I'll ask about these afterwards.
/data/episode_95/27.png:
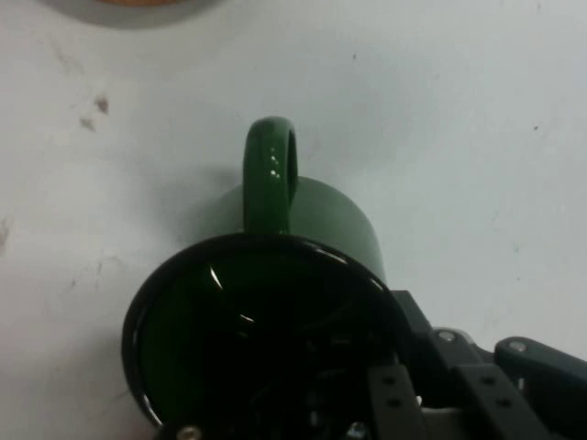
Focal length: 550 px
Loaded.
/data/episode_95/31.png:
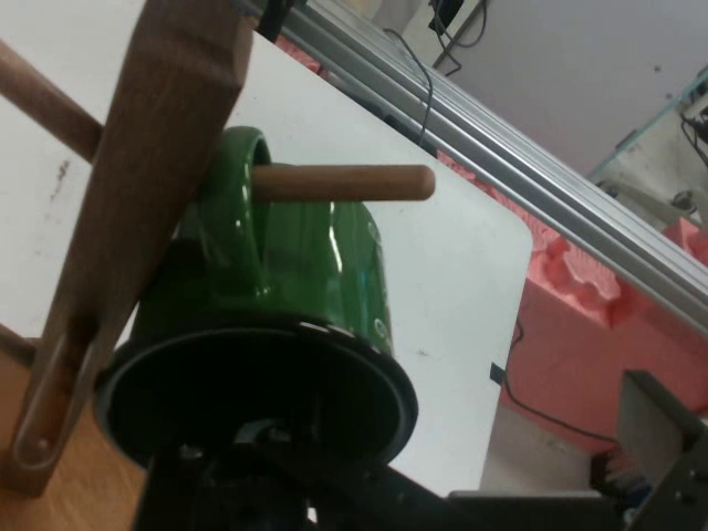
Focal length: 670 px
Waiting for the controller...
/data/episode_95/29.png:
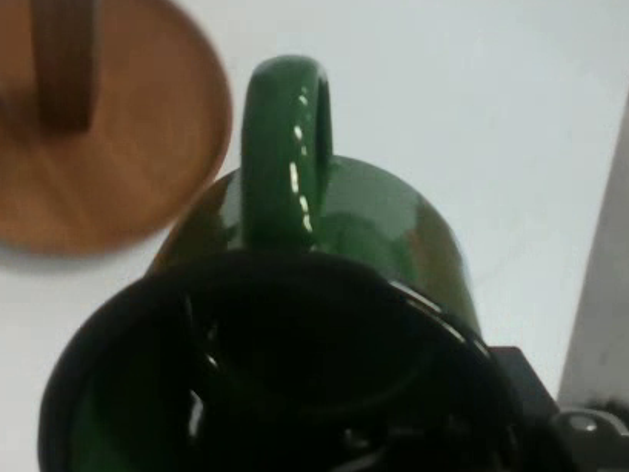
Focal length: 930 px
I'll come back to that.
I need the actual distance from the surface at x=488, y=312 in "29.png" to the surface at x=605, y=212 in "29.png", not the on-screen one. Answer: The distance separating the surface at x=488, y=312 in "29.png" and the surface at x=605, y=212 in "29.png" is roughly 83.4cm.
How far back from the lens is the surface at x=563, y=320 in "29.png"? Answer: The camera's distance to the surface at x=563, y=320 in "29.png" comes out to 48.1cm.
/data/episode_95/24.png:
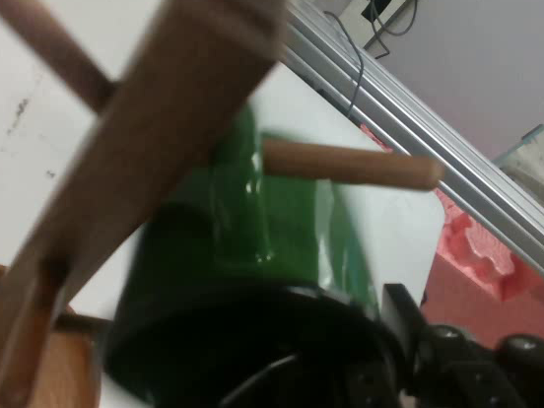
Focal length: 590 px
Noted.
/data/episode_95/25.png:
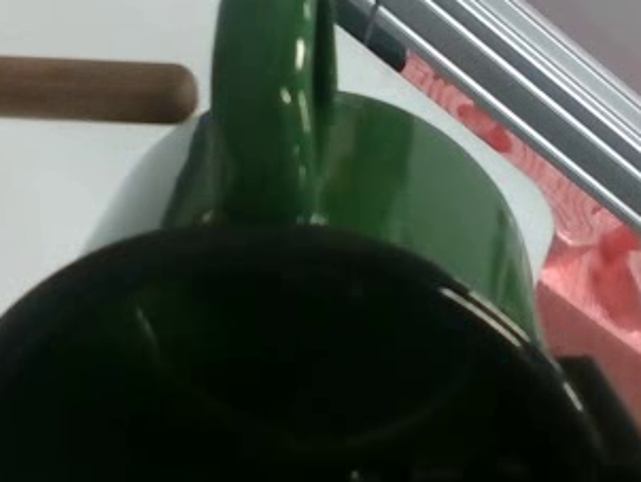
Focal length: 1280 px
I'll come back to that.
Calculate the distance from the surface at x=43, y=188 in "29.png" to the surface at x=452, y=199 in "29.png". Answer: Measured point to point, the surface at x=43, y=188 in "29.png" and the surface at x=452, y=199 in "29.png" are 20.6cm apart.
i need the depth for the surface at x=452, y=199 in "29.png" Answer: The image puts the surface at x=452, y=199 in "29.png" at a depth of 48.9cm.
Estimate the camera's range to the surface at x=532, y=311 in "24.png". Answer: The surface at x=532, y=311 in "24.png" sits 110.9cm from the camera.
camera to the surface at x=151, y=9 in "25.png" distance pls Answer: The camera sees the surface at x=151, y=9 in "25.png" at a depth of 66.6cm.
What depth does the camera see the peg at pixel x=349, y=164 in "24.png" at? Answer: From the lens, the peg at pixel x=349, y=164 in "24.png" is about 14.0cm away.
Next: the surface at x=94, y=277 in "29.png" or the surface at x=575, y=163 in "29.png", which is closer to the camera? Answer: Between the surface at x=575, y=163 in "29.png" and the surface at x=94, y=277 in "29.png", the nearer to the camera turns out to be the surface at x=94, y=277 in "29.png".
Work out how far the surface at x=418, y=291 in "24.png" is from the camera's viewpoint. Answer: Looking through the camera, the surface at x=418, y=291 in "24.png" is about 60.5cm away.
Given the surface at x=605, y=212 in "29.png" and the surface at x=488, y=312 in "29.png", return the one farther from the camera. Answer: Ranking the surface at x=605, y=212 in "29.png" and the surface at x=488, y=312 in "29.png" by depth, the farther comes out as the surface at x=605, y=212 in "29.png".
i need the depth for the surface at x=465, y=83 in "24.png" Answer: The camera's distance to the surface at x=465, y=83 in "24.png" comes out to 105.5cm.
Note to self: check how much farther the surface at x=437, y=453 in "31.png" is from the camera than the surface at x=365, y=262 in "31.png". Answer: The surface at x=437, y=453 in "31.png" sits deeper in the scene than the surface at x=365, y=262 in "31.png", by 30.9cm.
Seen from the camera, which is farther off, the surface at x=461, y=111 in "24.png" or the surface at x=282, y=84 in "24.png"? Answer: Of the surface at x=461, y=111 in "24.png" and the surface at x=282, y=84 in "24.png", the more remote from the camera is the surface at x=461, y=111 in "24.png".
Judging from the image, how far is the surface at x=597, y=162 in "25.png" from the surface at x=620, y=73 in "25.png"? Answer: Taking depth into account, the surface at x=597, y=162 in "25.png" and the surface at x=620, y=73 in "25.png" are 20.9cm apart.
